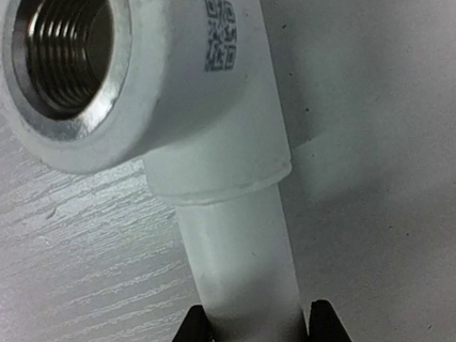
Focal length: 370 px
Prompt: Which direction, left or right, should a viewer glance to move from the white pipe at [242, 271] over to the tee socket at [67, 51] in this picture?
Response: left

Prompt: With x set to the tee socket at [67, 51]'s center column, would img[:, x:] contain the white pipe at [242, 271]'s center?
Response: yes

